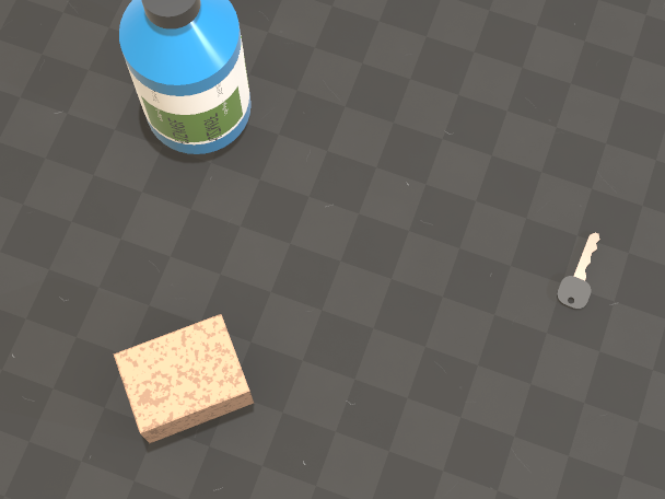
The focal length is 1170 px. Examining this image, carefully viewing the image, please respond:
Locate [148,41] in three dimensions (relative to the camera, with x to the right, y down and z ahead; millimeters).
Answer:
(-99, -111, 624)

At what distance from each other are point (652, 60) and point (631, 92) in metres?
0.027

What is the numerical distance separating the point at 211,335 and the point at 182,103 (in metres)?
0.131

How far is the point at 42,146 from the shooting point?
2.388 ft

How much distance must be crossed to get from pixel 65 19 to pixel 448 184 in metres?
0.271

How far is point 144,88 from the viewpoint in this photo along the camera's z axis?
65.3cm

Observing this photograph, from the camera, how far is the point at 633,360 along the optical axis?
684 mm

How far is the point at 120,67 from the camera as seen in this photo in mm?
745

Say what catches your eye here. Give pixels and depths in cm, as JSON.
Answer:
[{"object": "key", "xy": [578, 281], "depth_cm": 69.7}, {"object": "box", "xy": [183, 379], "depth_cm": 64.5}, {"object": "bottle", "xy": [186, 61], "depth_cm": 62.7}]

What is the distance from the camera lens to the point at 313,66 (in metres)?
0.745

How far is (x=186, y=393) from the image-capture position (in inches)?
25.29

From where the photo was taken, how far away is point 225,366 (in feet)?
2.123

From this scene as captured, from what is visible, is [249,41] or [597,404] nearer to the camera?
[597,404]

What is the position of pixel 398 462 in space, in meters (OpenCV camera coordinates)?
(0.038, 0.121, 0.666)

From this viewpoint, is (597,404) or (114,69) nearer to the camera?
(597,404)

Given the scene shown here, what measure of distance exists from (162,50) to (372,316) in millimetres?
198

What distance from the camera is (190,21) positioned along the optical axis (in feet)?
2.012
